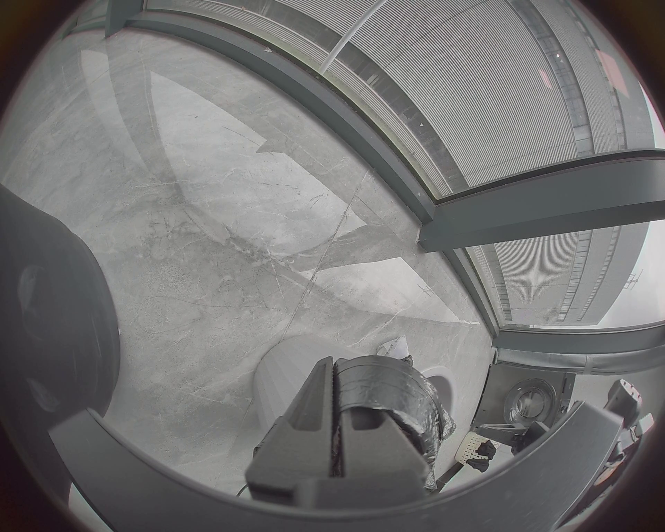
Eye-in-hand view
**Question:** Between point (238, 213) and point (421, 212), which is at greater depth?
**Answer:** Point (421, 212).

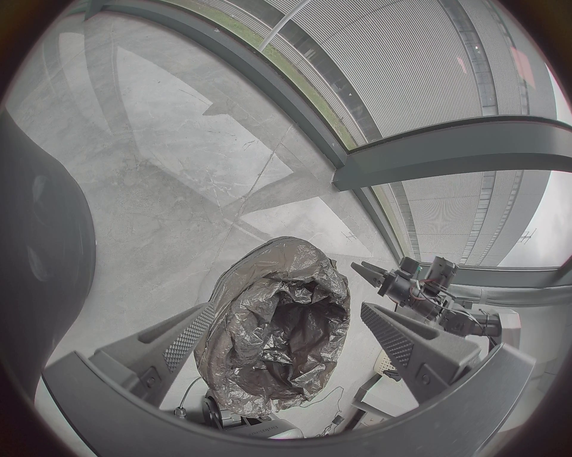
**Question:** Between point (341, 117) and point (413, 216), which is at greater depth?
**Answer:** Point (413, 216).

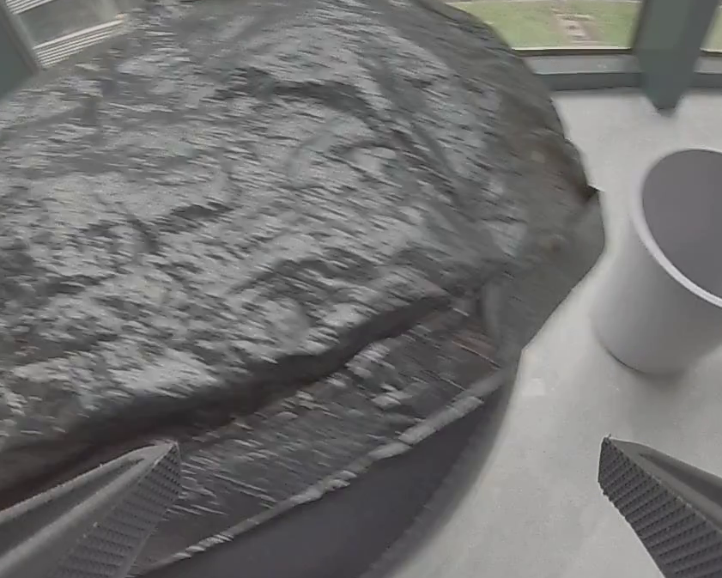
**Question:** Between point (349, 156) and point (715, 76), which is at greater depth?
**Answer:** Point (715, 76).

